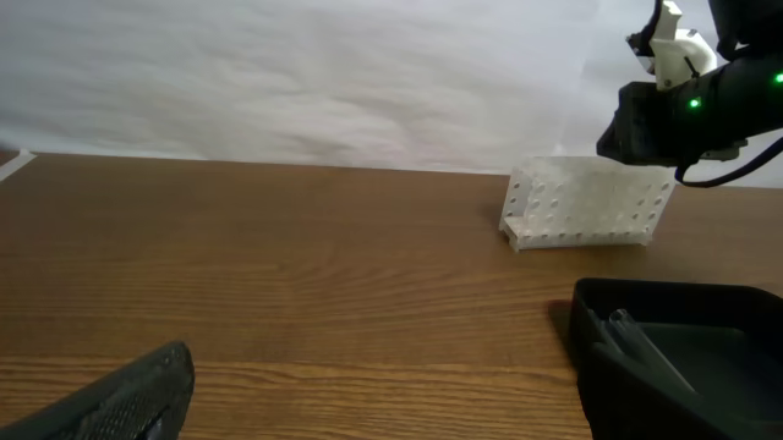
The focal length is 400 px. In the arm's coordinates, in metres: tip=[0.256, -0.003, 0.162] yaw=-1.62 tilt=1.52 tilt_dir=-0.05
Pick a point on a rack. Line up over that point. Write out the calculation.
Rack: pixel (591, 209)
Where the gripper would land: below the image
Offset right in the image ~ 0.233 m
Offset up in the image ~ 0.336 m
Image right, in the arm's axes = (cos(yaw), sin(yaw)) = (cos(-1.62), sin(-1.62)) = (-0.049, -0.999)
Image up, in the arm's axes = (-sin(yaw), cos(yaw)) = (0.999, -0.049)
Move = offset right * image right + offset up * image up = 0.233 * (-0.049, -0.999) + 0.336 * (0.999, -0.049) = (0.324, -0.249) m
Goal = tip + move = (0.256, -0.003) + (0.324, -0.249) = (0.580, -0.252) m
Distance to move = sqrt(0.324**2 + (-0.249)**2) = 0.409 m
Lined up to begin with (within 0.02 m)? 0.409 >= 0.02, so no
